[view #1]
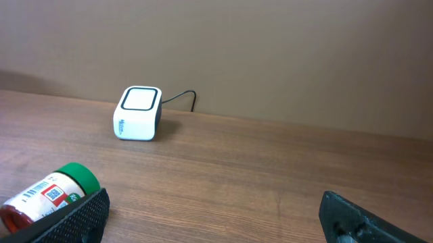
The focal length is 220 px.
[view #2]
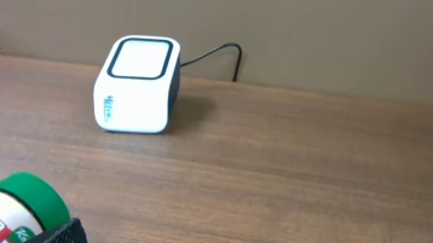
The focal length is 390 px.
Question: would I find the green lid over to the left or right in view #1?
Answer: left

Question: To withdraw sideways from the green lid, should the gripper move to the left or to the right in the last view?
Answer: right

